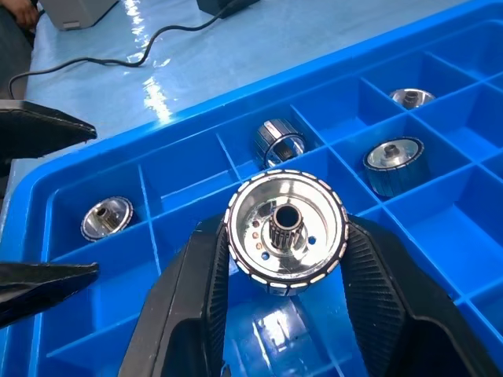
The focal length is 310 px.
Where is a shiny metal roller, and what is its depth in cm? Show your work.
Position in the image: (285, 219)
Edge pixels: (254, 176), (317, 280)
Apparent size = sqrt((317 - 254)^2 + (280 - 176)^2) = 122 px
True size: about 3.6 cm
Depth = focal length * true size / apparent size = 310 * 3.6 / 122 = 9.1 cm
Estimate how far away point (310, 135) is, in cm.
19.6
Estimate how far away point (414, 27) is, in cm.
20.9
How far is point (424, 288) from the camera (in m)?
0.063
